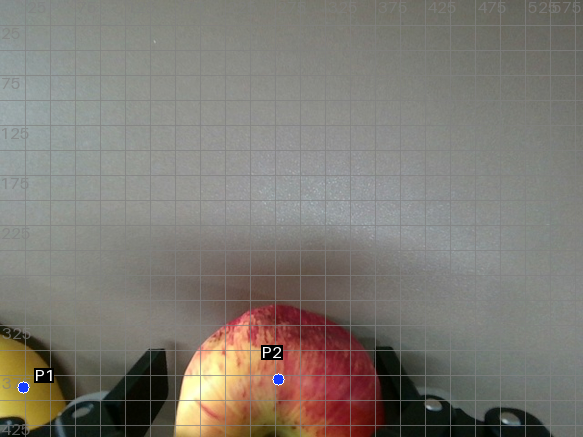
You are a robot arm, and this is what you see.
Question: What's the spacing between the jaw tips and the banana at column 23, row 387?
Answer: 10.1 cm.

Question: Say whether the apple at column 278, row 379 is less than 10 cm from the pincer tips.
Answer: Yes.

